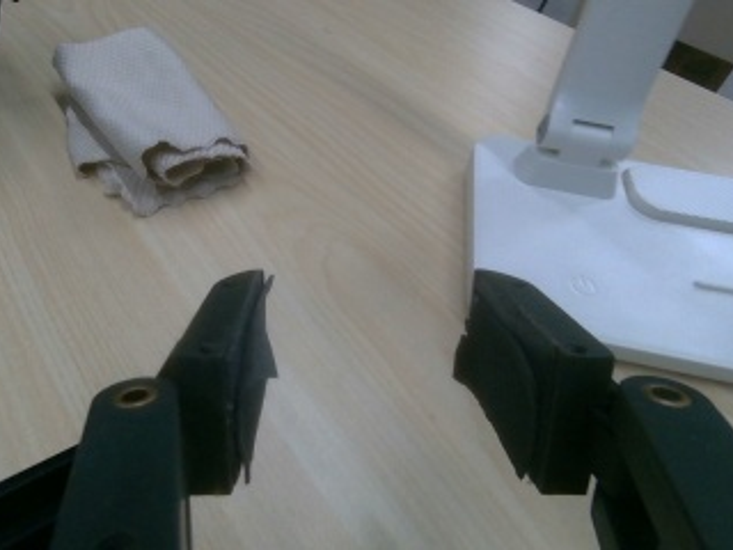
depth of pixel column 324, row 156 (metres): 0.263
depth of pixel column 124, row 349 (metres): 0.169
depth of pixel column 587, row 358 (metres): 0.071
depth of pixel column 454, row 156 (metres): 0.280
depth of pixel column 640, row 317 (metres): 0.198
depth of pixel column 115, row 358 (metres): 0.166
